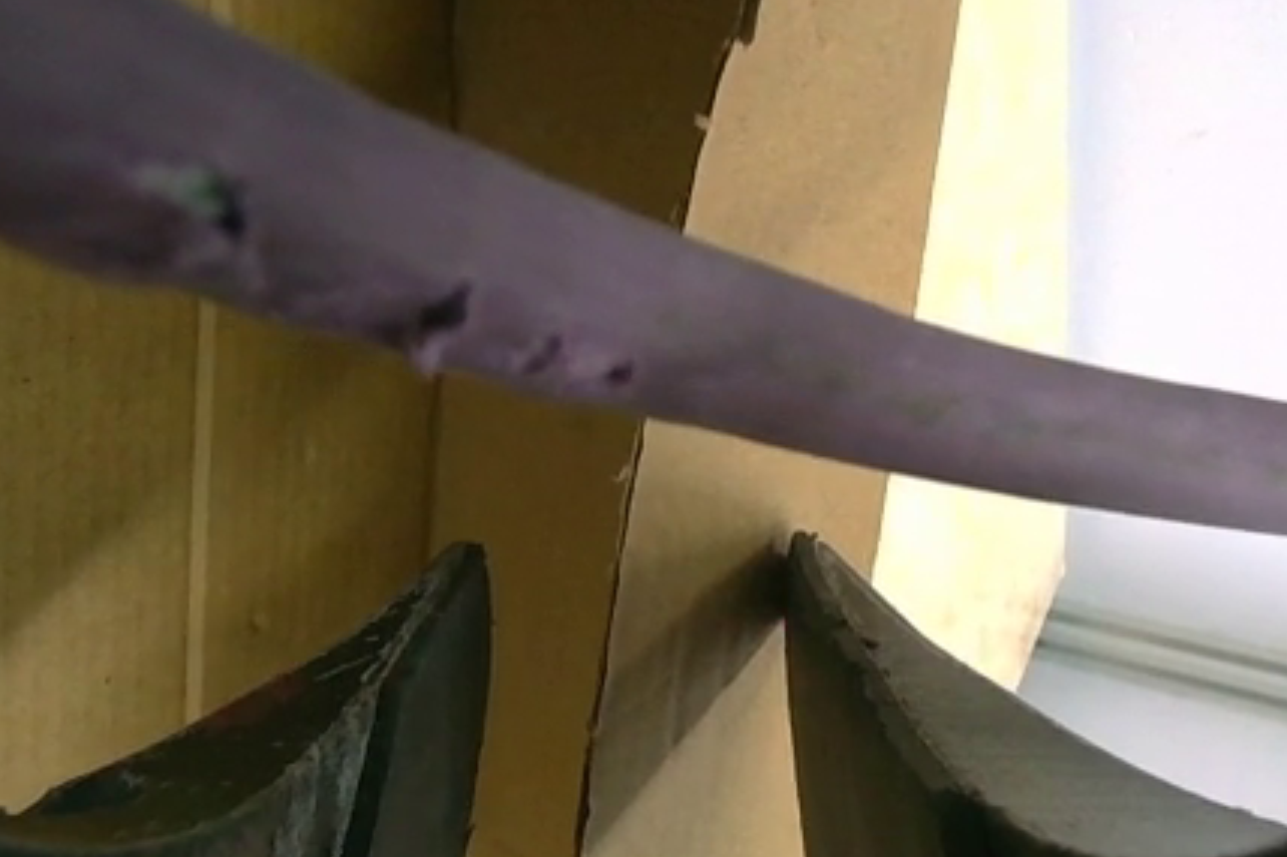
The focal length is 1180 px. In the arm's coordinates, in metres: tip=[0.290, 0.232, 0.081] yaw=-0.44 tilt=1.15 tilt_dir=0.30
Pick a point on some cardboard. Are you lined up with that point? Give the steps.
Cardboard: at (37, 509)
Going straight down, the gripper lands at: (637, 566)
Gap right in the picture ≈ -0.036 m
Gap up in the picture ≈ 0.006 m
Picture right, in the arm's axes = (cos(yaw), sin(yaw)) = (cos(-0.44), sin(-0.44)) = (0.905, -0.426)
Picture up, in the arm's axes = (-sin(yaw), cos(yaw)) = (0.426, 0.905)
Move = gap right × picture right + gap up × picture up = -0.036 × (0.905, -0.426) + 0.006 × (0.426, 0.905) = (-0.030, 0.021) m
Goal = tip + move = (0.290, 0.232) + (-0.030, 0.021) = (0.260, 0.253) m
Length of the move = √((-0.030)² + 0.021²) = 0.037 m
Lined up (within 0.02 m)? 0.037 ≥ 0.02, so no
